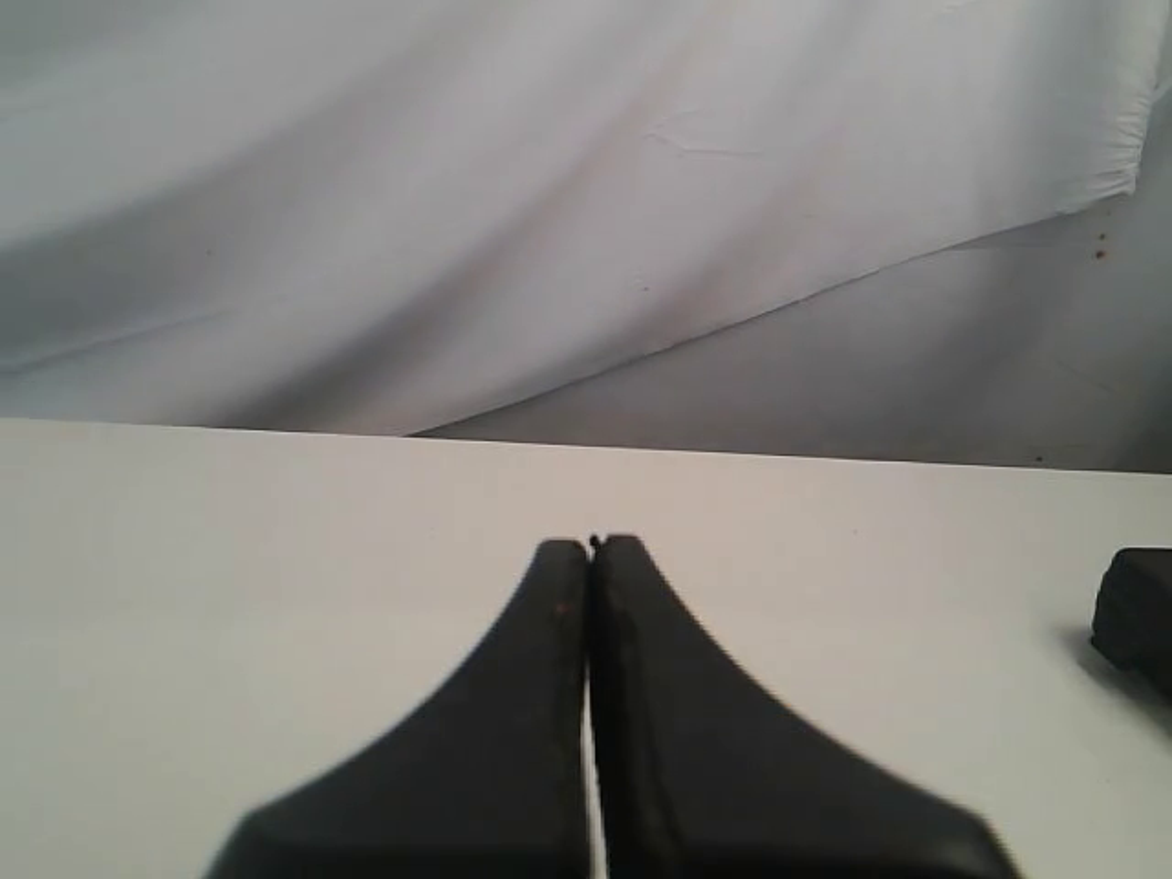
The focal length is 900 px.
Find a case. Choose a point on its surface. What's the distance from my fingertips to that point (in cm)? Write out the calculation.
Where the fingertips would meet: at (595, 639), depth ≈ 12.0 cm
Case: at (1136, 621), depth ≈ 47.1 cm
Ahead = object depth - fingertip depth = 47.1 - 12.0 = 35.1 cm
Right of the fingertips ≈ 28.4 cm
Down from the fingertips ≈ 8.3 cm
Straight-line distance = √(ahead² + right² + down²) = √(35.1² + 28.4² + 8.3²) = 45.9 cm
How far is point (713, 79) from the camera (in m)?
0.779
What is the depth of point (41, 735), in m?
0.410
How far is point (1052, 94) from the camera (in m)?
0.825
